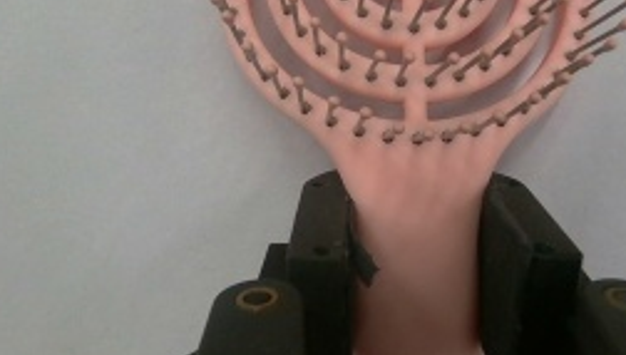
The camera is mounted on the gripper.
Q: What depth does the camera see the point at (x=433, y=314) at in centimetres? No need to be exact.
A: 9 cm.
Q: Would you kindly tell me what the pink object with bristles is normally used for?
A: It is normally used for brushing and detangling hair.
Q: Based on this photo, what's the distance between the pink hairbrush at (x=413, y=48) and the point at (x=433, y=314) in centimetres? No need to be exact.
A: 4 cm.
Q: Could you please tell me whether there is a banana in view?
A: No, there isn't.
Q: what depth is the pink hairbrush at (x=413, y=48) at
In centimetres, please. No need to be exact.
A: 9 cm.
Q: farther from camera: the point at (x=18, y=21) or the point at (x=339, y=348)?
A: The point at (x=18, y=21).
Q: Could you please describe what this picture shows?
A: A pink hairbrush with an openwork head is positioned between the black jaws of a gripper, above a plain pale grey surface.
